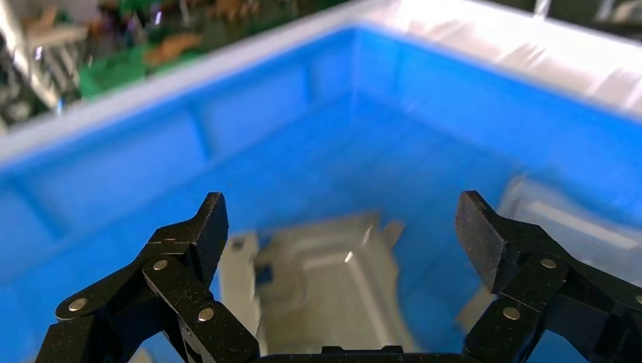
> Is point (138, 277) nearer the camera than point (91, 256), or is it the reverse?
Of the two, point (138, 277) and point (91, 256), the one nearest the camera is point (138, 277).
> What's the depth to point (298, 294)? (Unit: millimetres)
The estimated depth of point (298, 294) from the camera is 277 mm.
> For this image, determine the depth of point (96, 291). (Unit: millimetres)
The depth of point (96, 291) is 96 mm.
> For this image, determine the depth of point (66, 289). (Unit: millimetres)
The z-distance from the camera to point (66, 289) is 287 mm.
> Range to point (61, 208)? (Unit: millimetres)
From where the picture was taken, point (61, 208) is about 297 mm away.
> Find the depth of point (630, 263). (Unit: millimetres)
Seen from the camera, point (630, 263) lies at a depth of 301 mm.
